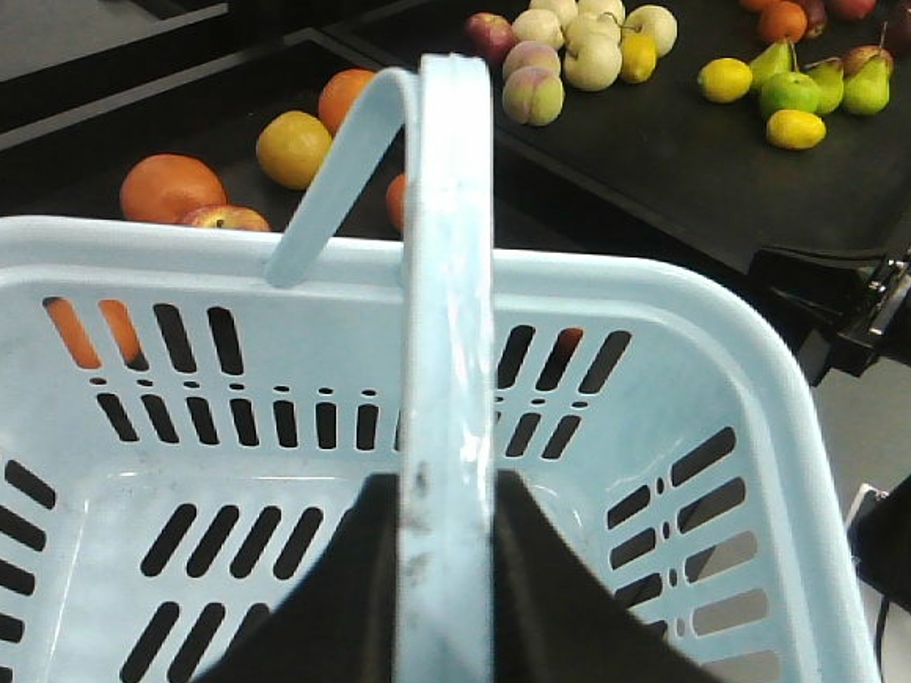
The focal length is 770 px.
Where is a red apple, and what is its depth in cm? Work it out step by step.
Pixel: (489, 32)
Opposite edges: (467, 19), (508, 49)
Size in pixels = sqrt((508 - 467)^2 + (49 - 19)^2) = 51 px
Physical size ≈ 7.5 cm
Distance = focal length * physical size / size in pixels = 770 * 7.5 / 51 = 113.2 cm
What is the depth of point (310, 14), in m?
1.065
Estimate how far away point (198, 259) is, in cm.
24.2
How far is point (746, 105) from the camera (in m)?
1.185
